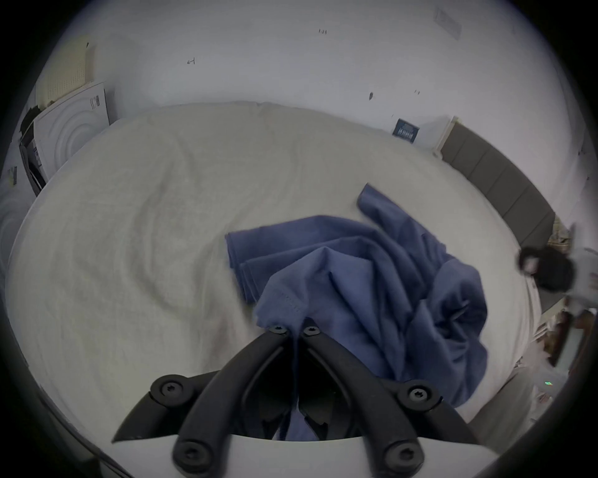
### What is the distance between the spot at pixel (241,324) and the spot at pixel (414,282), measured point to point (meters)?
0.194 m.

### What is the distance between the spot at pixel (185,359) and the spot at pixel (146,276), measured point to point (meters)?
0.095 m.

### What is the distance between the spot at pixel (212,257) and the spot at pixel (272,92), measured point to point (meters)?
0.933 m.

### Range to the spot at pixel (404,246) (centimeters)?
21.9 cm.

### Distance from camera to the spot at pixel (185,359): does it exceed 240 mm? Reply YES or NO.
NO.

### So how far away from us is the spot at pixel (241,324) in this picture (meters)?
0.140 m.

